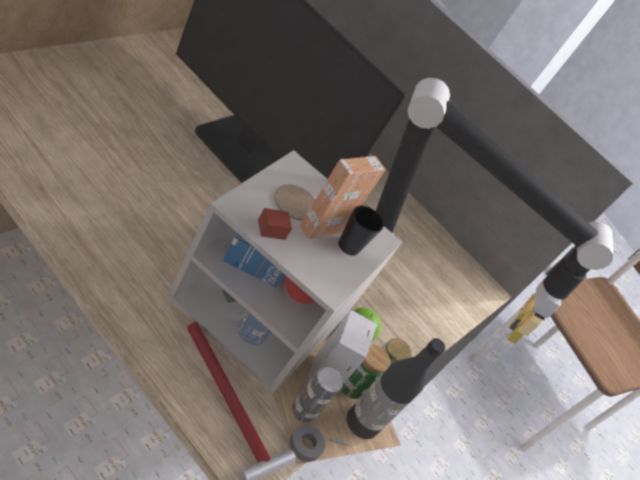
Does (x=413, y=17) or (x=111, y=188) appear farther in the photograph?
(x=413, y=17)

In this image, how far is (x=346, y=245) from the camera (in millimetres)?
1340

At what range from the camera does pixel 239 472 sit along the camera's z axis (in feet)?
4.236

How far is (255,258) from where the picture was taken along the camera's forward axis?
137.8 cm

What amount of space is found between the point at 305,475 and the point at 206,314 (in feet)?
3.031

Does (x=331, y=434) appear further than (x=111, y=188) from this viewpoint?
No

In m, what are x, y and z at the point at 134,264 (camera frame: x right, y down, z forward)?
(-0.387, 0.051, 1.504)

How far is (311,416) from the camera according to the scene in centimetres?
140.8

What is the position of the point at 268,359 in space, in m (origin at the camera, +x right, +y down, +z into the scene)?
(-0.105, 0.245, 1.476)

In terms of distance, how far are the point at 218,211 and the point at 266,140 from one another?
55.9 centimetres

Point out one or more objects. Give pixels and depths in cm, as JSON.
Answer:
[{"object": "monitor", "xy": [284, 85], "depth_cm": 171.0}, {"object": "box", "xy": [341, 196], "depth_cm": 126.8}]

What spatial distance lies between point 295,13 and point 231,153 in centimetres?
40.6

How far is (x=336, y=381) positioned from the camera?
1356mm

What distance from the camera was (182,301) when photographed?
4.853 ft

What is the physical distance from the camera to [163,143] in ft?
5.838

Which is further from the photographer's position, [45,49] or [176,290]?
[45,49]

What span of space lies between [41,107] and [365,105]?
757 millimetres

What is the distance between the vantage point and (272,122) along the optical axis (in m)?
1.775
